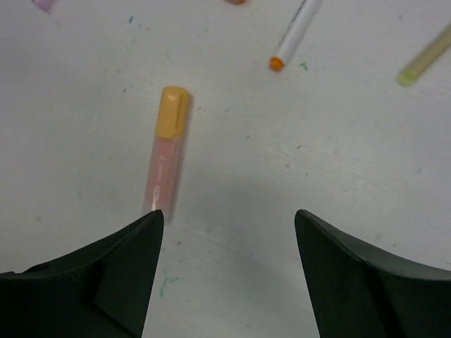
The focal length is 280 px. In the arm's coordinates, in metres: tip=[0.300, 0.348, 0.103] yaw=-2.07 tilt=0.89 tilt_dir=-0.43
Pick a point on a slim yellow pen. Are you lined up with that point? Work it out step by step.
Slim yellow pen: pixel (437, 47)
Where the gripper would land if lowered straight down: (238, 195)
Gap right in the picture: about 0.166 m
Gap up in the picture: about 0.124 m
Picture right, in the arm's axes = (cos(yaw), sin(yaw)) = (cos(-2.07), sin(-2.07)) = (-0.479, -0.878)
Picture up, in the arm's axes = (-sin(yaw), cos(yaw)) = (0.878, -0.479)
Move = gap right * picture right + gap up * picture up = 0.166 * (-0.479, -0.878) + 0.124 * (0.878, -0.479) = (0.029, -0.205) m
Target = tip + move = (0.300, 0.348) + (0.029, -0.205) = (0.329, 0.143) m
Length of the move = sqrt(0.029^2 + (-0.205)^2) = 0.207 m
Lined up (within 0.02 m)? 0.207 >= 0.02, so no
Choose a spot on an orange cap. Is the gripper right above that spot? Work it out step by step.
Orange cap: pixel (176, 98)
Where the gripper would land if lowered straight down: (238, 195)
Gap right in the picture: about -0.049 m
Gap up in the picture: about 0.080 m
Picture right, in the arm's axes = (cos(yaw), sin(yaw)) = (cos(-2.07), sin(-2.07)) = (-0.479, -0.878)
Picture up, in the arm's axes = (-sin(yaw), cos(yaw)) = (0.878, -0.479)
Move = gap right * picture right + gap up * picture up = -0.049 * (-0.479, -0.878) + 0.080 * (0.878, -0.479) = (0.094, 0.005) m
Target = tip + move = (0.300, 0.348) + (0.094, 0.005) = (0.394, 0.353) m
Length of the move = sqrt(0.094^2 + 0.005^2) = 0.094 m
Lined up (within 0.02 m)? 0.094 >= 0.02, so no
